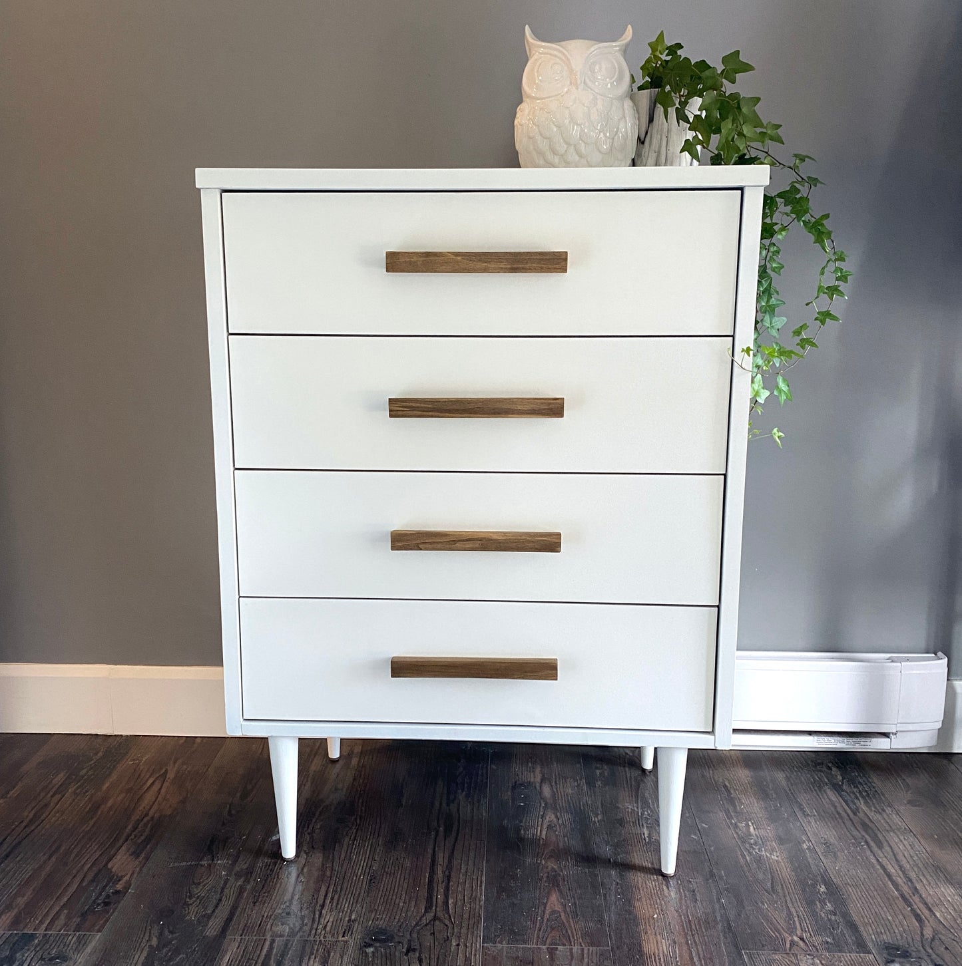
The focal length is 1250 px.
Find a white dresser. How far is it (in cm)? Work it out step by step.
Location: (482, 456)
Endpoints: (468, 171), (492, 736)
Size in the image = √((492 - 468)² + (736 - 171)²) = 566 px
Real size ≈ 76.5 cm
Depth = focal length · real size / size in the image = 1250 · 76.5 / 566 = 168.9 cm
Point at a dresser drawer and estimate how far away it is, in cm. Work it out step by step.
Location: (586, 299)
Endpoints: (226, 264), (733, 264)
Size in the image = 733 - 226 = 507 px
Real size ≈ 66.8 cm
Depth = focal length · real size / size in the image = 1250 · 66.8 / 507 = 164.7 cm
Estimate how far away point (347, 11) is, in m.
2.041
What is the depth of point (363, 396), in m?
1.684
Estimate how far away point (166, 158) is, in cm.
209.0
